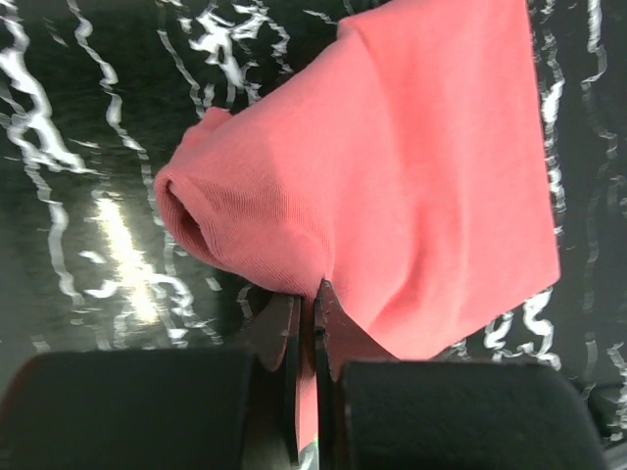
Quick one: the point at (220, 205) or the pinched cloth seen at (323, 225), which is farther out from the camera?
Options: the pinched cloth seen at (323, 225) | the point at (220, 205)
the pinched cloth seen at (323, 225)
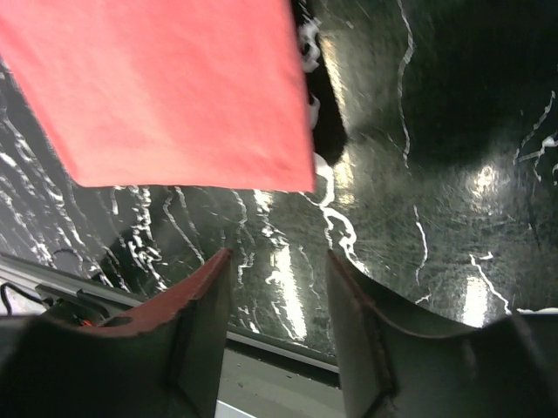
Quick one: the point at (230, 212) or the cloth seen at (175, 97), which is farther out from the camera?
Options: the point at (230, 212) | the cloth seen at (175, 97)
the point at (230, 212)
